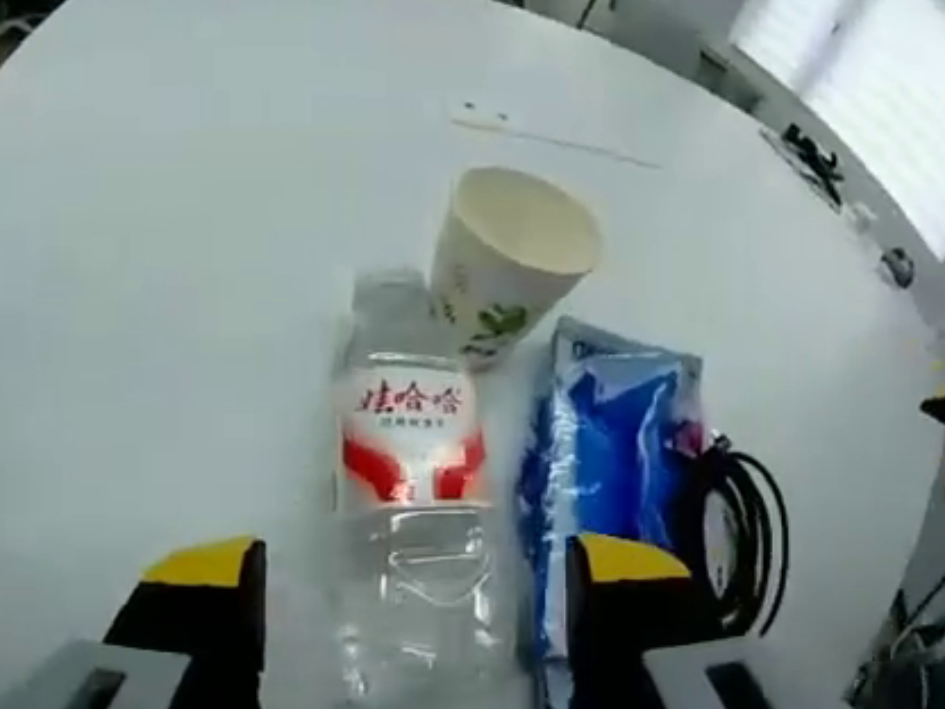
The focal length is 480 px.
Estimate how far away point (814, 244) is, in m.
0.640
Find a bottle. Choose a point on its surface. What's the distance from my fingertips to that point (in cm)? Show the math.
Where the fingertips would meet: pixel (405, 516), depth: about 12.4 cm
Bottle: pixel (423, 619), depth: about 16.0 cm
Forward = object depth - fingertip depth = 16.0 - 12.4 = 3.6 cm
Right of the fingertips: about 0.6 cm
Down from the fingertips: about 6.0 cm
Total distance = sqrt(forward^2 + right^2 + down^2) = sqrt(3.6^2 + 0.6^2 + 6.0^2) = 7.0 cm
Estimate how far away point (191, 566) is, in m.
0.089
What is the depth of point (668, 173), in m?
0.511
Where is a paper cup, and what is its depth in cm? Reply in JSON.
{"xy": [519, 242], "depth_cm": 18.5}
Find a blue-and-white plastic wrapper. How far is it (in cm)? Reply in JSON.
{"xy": [619, 412], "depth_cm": 21.4}
